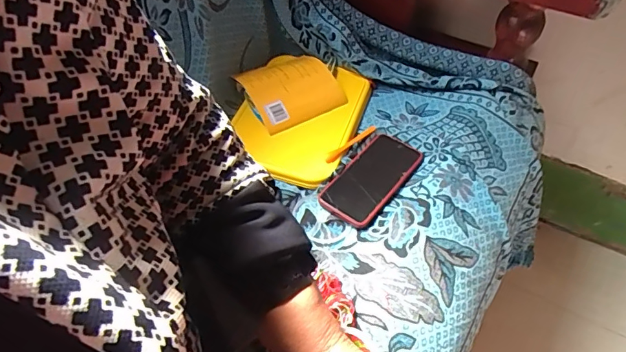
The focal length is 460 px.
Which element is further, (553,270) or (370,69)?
(553,270)

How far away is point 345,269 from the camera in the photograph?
0.558 meters

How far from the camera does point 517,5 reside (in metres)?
0.682

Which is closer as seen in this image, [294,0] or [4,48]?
[4,48]

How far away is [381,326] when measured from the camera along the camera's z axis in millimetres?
500

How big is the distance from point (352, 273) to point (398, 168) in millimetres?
418

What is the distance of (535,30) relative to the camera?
0.705 meters

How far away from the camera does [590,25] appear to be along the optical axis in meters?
0.759

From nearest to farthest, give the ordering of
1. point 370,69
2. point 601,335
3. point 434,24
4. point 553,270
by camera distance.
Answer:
point 370,69, point 434,24, point 601,335, point 553,270

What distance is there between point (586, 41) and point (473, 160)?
33.4 centimetres

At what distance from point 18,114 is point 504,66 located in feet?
2.347

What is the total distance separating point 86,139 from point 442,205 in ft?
1.598

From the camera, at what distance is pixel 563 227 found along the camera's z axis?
1.100 m

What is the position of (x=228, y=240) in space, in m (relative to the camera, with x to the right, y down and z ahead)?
(-0.060, 0.045, 0.322)

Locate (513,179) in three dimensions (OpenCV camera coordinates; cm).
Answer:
(29.8, 0.5, 67.8)

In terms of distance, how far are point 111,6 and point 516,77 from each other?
659 mm

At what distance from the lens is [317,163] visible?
2.156ft

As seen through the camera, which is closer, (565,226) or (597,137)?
(597,137)

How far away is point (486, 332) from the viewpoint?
98.8cm

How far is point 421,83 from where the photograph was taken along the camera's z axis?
0.767m

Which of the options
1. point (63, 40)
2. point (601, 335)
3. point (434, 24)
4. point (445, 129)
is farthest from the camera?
point (601, 335)

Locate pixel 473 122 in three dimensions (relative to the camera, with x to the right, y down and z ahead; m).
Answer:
(0.244, -0.081, 0.697)

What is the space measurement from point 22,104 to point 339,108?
1.921 ft
